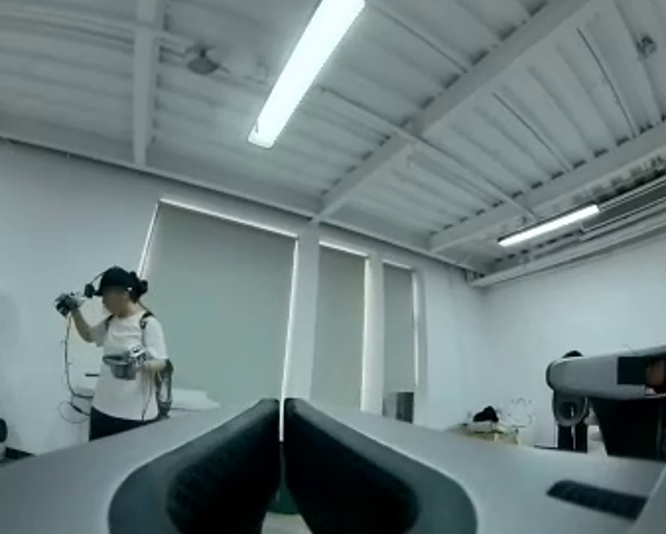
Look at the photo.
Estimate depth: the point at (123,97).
roughly 205.6 centimeters
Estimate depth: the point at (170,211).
roughly 311.2 centimeters
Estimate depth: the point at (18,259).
roughly 197.4 centimeters
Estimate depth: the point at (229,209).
roughly 350.0 centimeters
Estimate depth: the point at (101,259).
roughly 252.4 centimeters
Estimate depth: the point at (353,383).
roughly 381.9 centimeters
